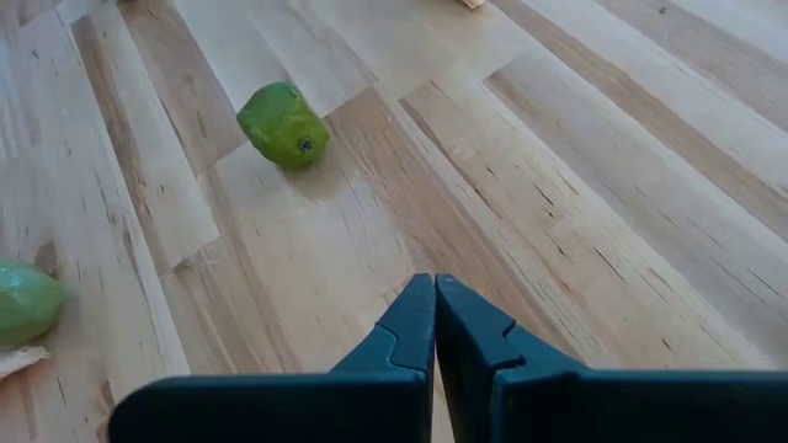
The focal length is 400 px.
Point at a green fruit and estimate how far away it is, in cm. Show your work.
Location: (285, 124)
Endpoints: (256, 92), (311, 164)
Size in pixels = sqrt((311 - 256)**2 + (164 - 92)**2) = 91 px
Real size ~ 4.9 cm
Distance from the camera = focal length * real size / size in pixels = 400 * 4.9 / 91 = 21.5 cm
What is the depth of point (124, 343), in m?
0.219
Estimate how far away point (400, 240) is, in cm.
21.0
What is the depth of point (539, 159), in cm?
21.1
